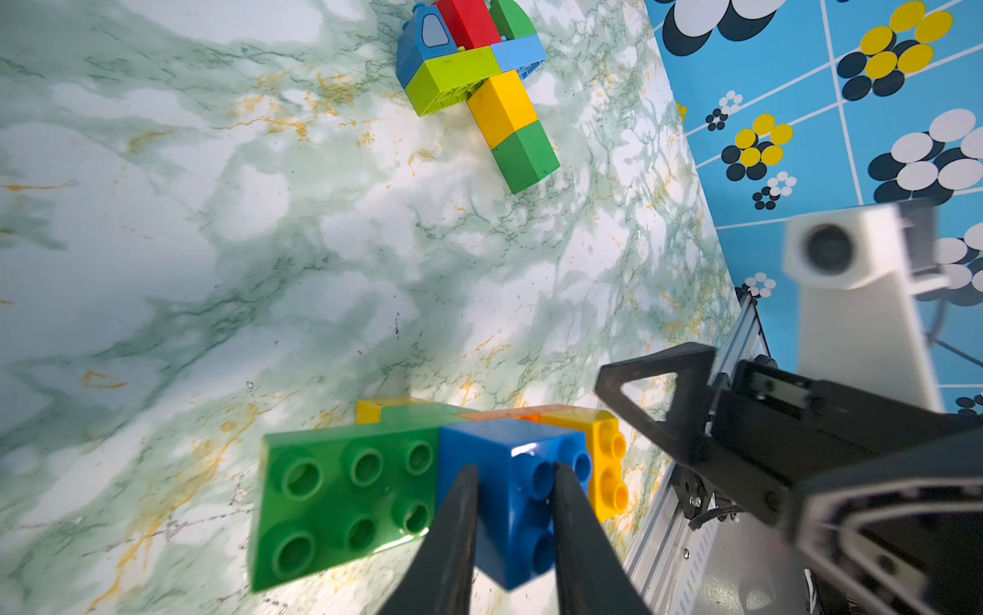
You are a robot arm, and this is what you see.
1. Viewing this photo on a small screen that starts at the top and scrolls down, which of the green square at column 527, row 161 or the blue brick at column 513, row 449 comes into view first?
the green square
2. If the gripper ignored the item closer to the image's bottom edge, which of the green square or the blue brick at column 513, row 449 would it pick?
the green square
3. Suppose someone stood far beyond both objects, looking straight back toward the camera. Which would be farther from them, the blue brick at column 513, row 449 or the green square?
the blue brick
